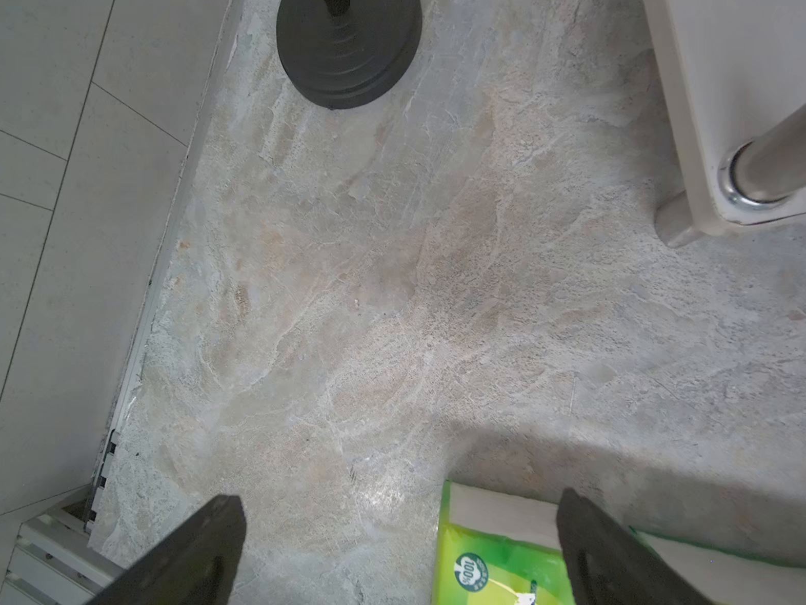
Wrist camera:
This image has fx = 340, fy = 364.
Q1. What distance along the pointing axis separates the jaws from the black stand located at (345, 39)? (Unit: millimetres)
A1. 238

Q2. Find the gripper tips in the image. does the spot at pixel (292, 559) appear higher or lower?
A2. lower

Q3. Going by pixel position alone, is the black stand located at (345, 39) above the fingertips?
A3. yes

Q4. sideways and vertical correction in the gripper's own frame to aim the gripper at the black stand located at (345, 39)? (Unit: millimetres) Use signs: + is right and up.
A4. -41, 139

